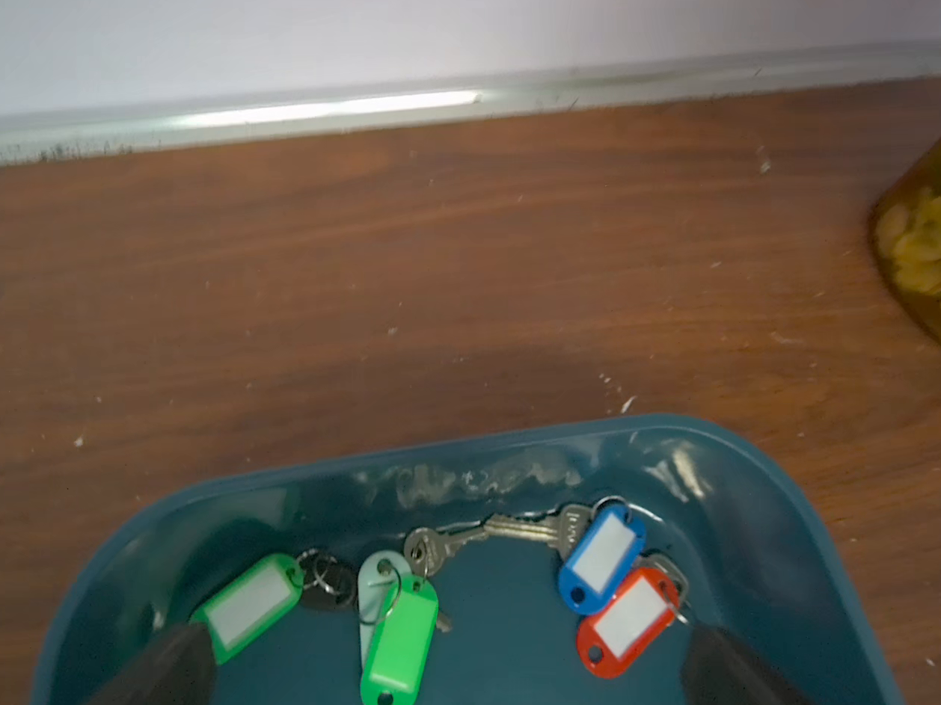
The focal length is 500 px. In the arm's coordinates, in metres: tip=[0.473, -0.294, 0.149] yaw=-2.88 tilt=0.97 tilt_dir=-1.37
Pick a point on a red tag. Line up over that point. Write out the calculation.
Red tag: pixel (618, 632)
Where the gripper would land: (409, 639)
Offset right in the picture: about 0.083 m
Offset up in the picture: about 0.002 m
Picture right, in the arm's axes = (cos(yaw), sin(yaw)) = (cos(-2.88), sin(-2.88)) = (-0.966, -0.259)
Picture up, in the arm's axes = (-sin(yaw), cos(yaw)) = (0.259, -0.966)
Move = offset right * picture right + offset up * picture up = 0.083 * (-0.966, -0.259) + 0.002 * (0.259, -0.966) = (-0.080, -0.023) m
Goal = tip + move = (0.473, -0.294) + (-0.080, -0.023) = (0.393, -0.317) m
Length of the move = sqrt((-0.080)^2 + (-0.023)^2) = 0.083 m
Already lined up (within 0.02 m)? 0.083 >= 0.02, so no
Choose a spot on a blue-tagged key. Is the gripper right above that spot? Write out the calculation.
Blue-tagged key: pixel (603, 558)
Where the gripper would land: (409, 639)
Offset right in the picture: about 0.080 m
Offset up in the picture: about 0.028 m
Picture right, in the arm's axes = (cos(yaw), sin(yaw)) = (cos(-2.88), sin(-2.88)) = (-0.966, -0.259)
Picture up, in the arm's axes = (-sin(yaw), cos(yaw)) = (0.259, -0.966)
Move = offset right * picture right + offset up * picture up = 0.080 * (-0.966, -0.259) + 0.028 * (0.259, -0.966) = (-0.070, -0.048) m
Goal = tip + move = (0.473, -0.294) + (-0.070, -0.048) = (0.403, -0.342) m
Length of the move = sqrt((-0.070)^2 + (-0.048)^2) = 0.085 m
Lined up (within 0.02 m)? 0.085 >= 0.02, so no
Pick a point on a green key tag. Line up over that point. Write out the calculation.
Green key tag: pixel (259, 598)
Where the gripper would land: (409, 639)
Offset right in the picture: about -0.058 m
Offset up in the picture: about 0.014 m
Picture right, in the arm's axes = (cos(yaw), sin(yaw)) = (cos(-2.88), sin(-2.88)) = (-0.966, -0.259)
Picture up, in the arm's axes = (-sin(yaw), cos(yaw)) = (0.259, -0.966)
Move = offset right * picture right + offset up * picture up = -0.058 * (-0.966, -0.259) + 0.014 * (0.259, -0.966) = (0.060, 0.001) m
Goal = tip + move = (0.473, -0.294) + (0.060, 0.001) = (0.533, -0.293) m
Length of the move = sqrt(0.060^2 + 0.001^2) = 0.060 m
Already lined up (within 0.02 m)? 0.060 >= 0.02, so no
